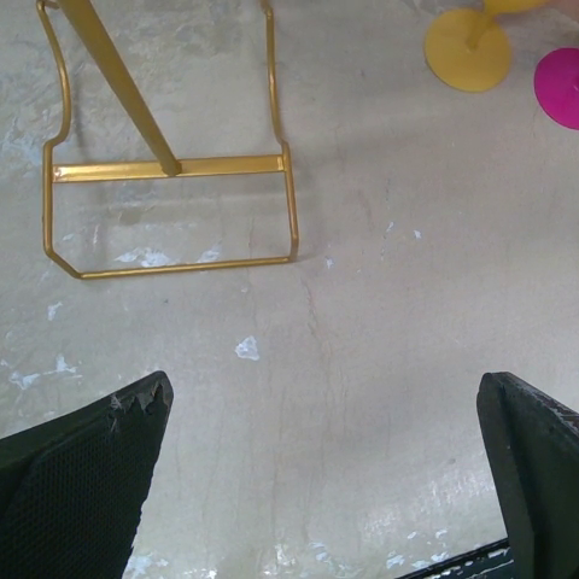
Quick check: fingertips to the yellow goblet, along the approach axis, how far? 363 millimeters
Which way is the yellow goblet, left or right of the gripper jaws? right
